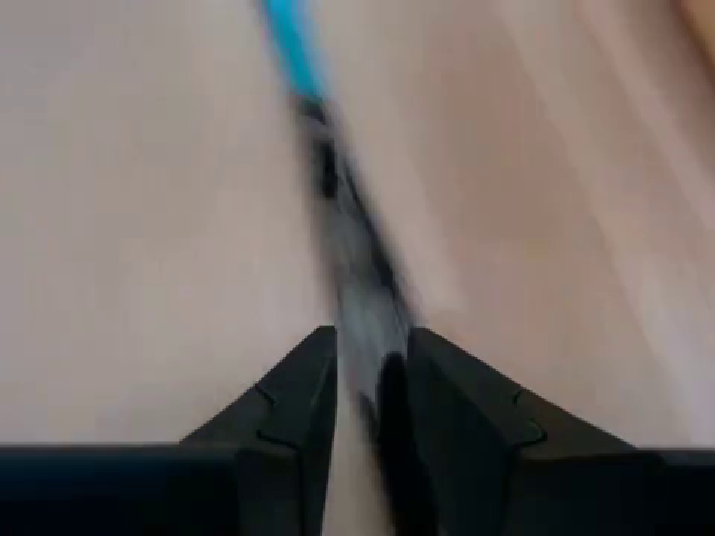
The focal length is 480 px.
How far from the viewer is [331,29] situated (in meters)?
0.163

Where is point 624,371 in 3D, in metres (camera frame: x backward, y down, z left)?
(-0.131, 0.027, -0.071)

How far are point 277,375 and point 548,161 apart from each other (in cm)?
11.7

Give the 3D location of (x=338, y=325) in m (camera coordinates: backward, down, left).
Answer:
(-0.125, 0.015, 0.005)

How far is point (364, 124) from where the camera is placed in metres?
0.150

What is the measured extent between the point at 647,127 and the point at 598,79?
23 mm

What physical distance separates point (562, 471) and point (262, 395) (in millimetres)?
40

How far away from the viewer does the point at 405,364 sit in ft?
0.406

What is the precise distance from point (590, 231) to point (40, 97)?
16.9 cm

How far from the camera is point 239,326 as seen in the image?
12.1 cm

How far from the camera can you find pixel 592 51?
6.85 inches

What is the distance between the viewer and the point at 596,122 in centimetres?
16.2

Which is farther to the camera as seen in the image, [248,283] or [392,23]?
[392,23]

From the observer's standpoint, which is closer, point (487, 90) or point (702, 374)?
point (702, 374)

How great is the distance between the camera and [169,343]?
0.117m

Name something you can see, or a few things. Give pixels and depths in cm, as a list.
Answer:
- thin dark utensil (349, 255): 13.2 cm

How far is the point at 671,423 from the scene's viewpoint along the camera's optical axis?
5.04 inches
